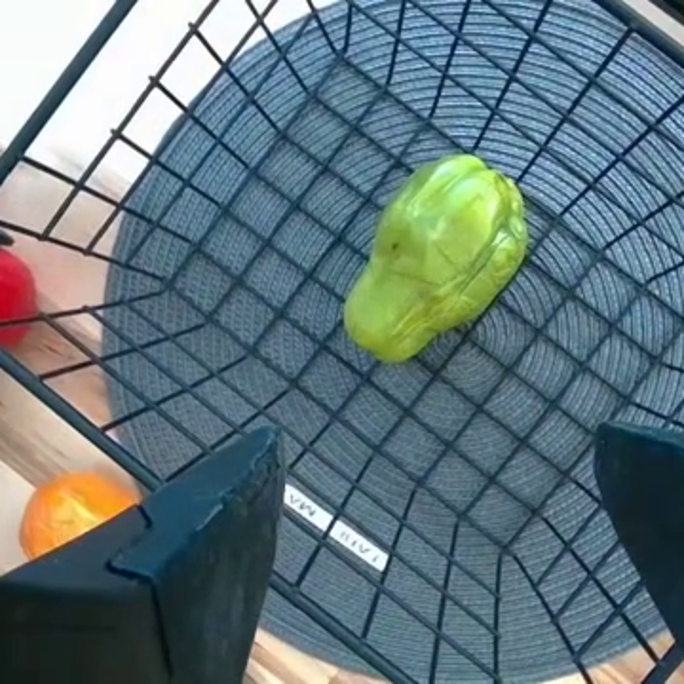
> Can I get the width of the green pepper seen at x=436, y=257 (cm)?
6.5 centimeters
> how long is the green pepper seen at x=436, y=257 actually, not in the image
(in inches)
3.9 inches
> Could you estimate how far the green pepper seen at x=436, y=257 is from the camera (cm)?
26.9 centimeters
